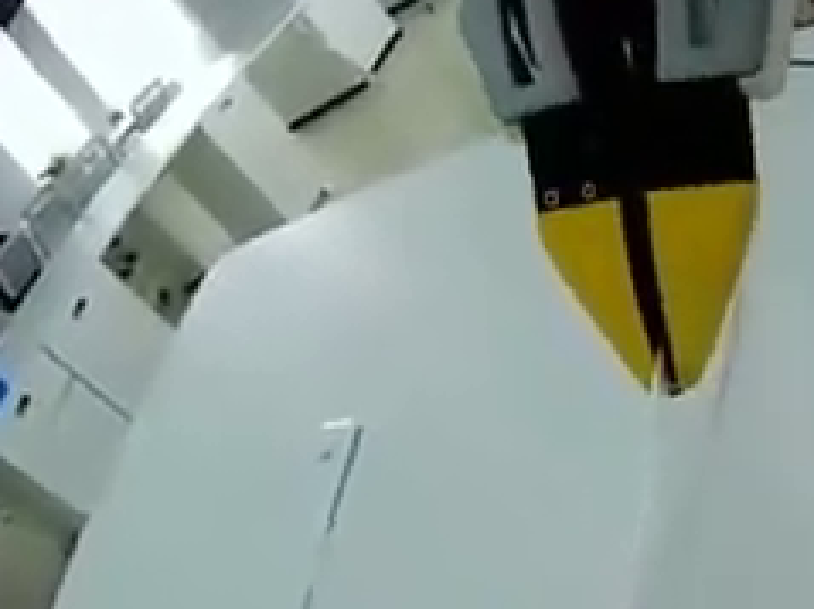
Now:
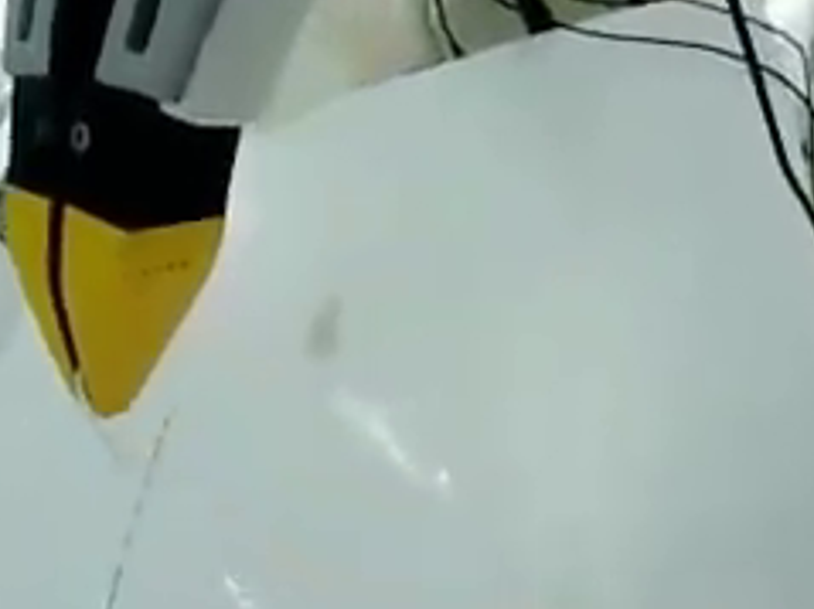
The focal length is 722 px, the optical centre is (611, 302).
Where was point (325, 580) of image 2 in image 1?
[541, 585]
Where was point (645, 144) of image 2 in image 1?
[810, 165]
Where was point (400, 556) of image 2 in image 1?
[619, 557]
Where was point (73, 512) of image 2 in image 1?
[251, 539]
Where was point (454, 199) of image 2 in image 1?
hidden
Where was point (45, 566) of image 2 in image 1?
[222, 592]
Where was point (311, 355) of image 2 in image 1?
[505, 377]
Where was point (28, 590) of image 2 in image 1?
out of view
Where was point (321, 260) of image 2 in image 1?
[502, 288]
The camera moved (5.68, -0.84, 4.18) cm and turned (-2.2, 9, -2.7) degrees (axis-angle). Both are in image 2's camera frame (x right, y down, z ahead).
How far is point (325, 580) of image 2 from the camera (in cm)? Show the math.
Match in image 1: (541, 585)
Lens distortion: too large to triangulate
Depth by eye ≈ 41.7 cm
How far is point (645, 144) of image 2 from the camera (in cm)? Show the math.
Match in image 1: (810, 165)
Lens distortion: too large to triangulate
Depth by eye ≈ 58.8 cm
